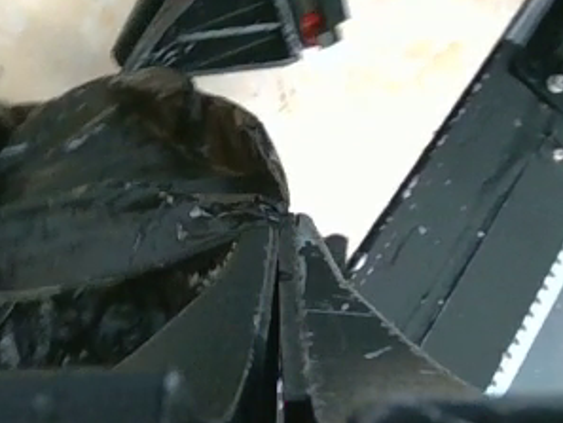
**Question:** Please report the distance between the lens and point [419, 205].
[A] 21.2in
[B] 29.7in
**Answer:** A

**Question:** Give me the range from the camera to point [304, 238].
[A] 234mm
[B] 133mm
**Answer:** B

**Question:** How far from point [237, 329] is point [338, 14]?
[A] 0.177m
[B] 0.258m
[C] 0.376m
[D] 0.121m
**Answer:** B

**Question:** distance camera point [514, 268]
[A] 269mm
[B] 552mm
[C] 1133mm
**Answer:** B

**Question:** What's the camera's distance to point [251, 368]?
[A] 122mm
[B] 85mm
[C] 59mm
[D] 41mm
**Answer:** B

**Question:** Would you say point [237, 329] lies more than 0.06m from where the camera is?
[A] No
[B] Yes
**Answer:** B

